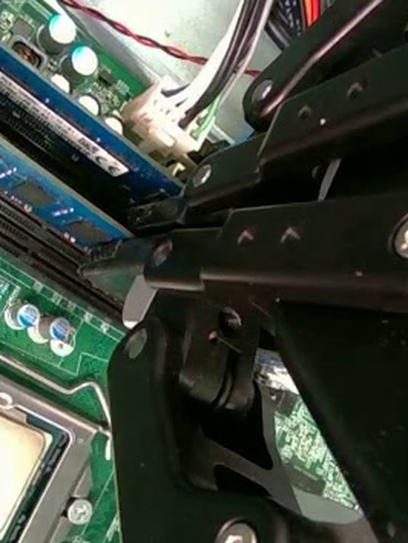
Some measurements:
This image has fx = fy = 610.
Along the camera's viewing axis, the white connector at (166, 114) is 161 mm out.
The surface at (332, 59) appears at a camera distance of 115 mm.
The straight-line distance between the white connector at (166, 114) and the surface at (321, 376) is 101 mm.
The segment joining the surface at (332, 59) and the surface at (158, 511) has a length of 85 mm.
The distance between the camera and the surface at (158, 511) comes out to 88 mm.
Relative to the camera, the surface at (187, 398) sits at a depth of 107 mm.
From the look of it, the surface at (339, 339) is 80 mm from the camera.
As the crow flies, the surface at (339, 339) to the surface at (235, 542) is 29 mm.
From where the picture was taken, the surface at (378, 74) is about 90 mm away.
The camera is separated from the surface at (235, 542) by 74 mm.
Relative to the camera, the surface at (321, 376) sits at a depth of 80 mm.
